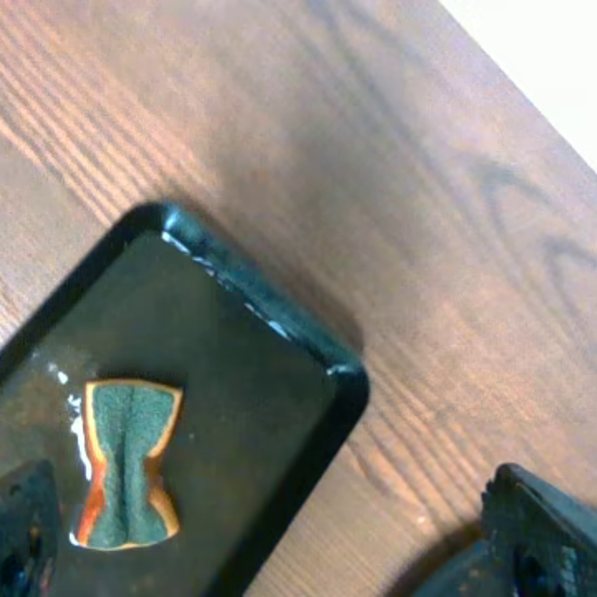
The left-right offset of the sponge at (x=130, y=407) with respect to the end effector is 80 millimetres to the left.
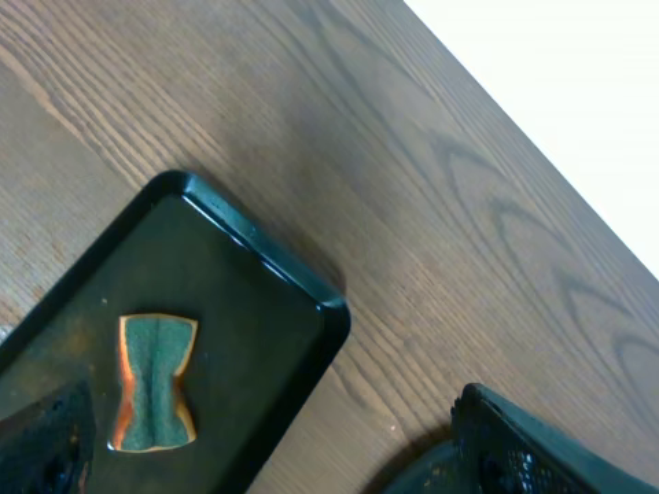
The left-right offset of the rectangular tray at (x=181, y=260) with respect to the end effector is 74 millimetres to the left.
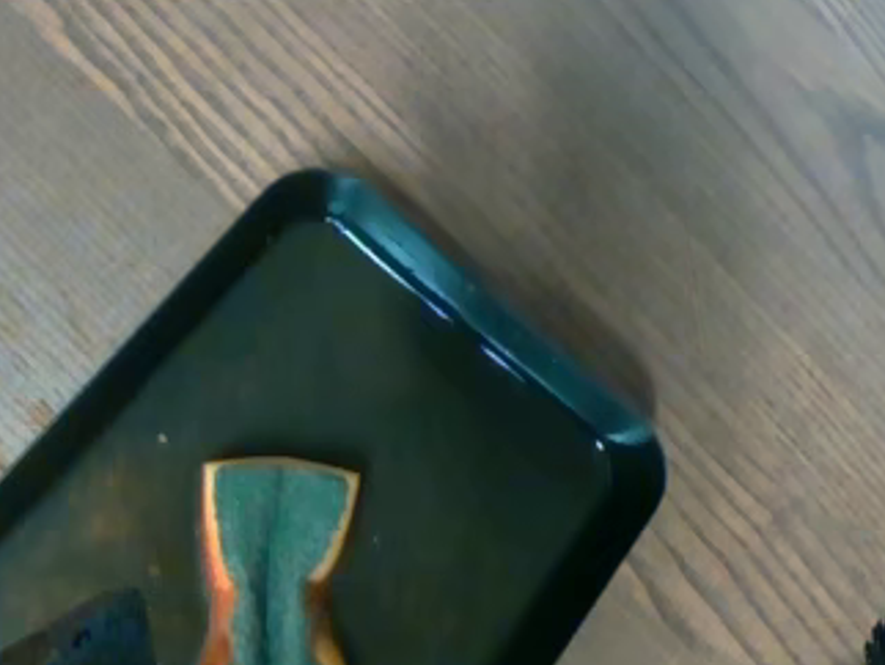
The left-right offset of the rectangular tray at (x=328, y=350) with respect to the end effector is 74 millimetres to the left.
